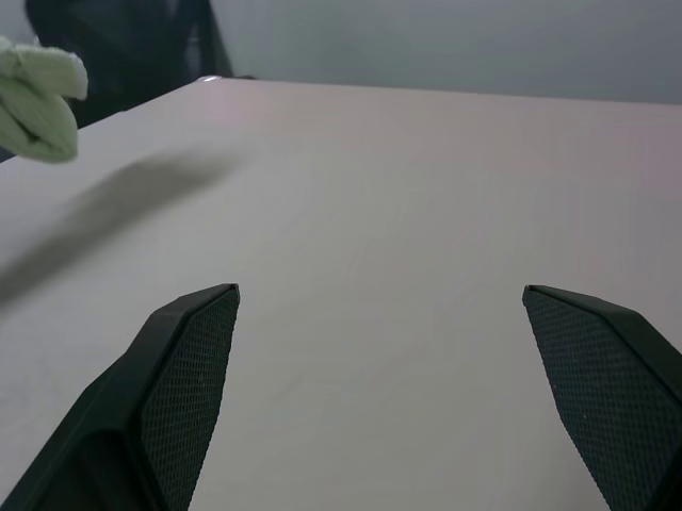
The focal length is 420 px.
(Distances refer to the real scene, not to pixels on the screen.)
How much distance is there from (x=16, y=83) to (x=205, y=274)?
0.242 metres

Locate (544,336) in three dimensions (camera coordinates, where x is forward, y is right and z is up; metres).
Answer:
(0.095, 0.047, -0.018)

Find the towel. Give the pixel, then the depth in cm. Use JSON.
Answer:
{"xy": [37, 96], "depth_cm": 35.7}

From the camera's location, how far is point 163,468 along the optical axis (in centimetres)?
6.2

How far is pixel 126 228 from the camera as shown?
36.6 centimetres

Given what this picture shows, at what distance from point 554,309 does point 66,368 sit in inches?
10.44

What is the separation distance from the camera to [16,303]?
30.6 cm

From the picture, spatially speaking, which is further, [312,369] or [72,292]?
[72,292]

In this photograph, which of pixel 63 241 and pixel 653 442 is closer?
pixel 653 442

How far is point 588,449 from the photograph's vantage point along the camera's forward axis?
0.078 m

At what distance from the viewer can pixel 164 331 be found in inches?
2.79

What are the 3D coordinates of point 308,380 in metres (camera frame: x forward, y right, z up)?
(0.211, -0.014, -0.062)

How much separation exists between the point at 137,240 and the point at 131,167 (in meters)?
0.164

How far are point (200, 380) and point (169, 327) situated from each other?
0.041ft

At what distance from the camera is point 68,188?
0.448 meters

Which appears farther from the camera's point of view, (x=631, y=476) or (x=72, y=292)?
(x=72, y=292)

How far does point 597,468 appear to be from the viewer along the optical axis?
7.6cm

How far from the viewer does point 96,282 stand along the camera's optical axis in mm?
309
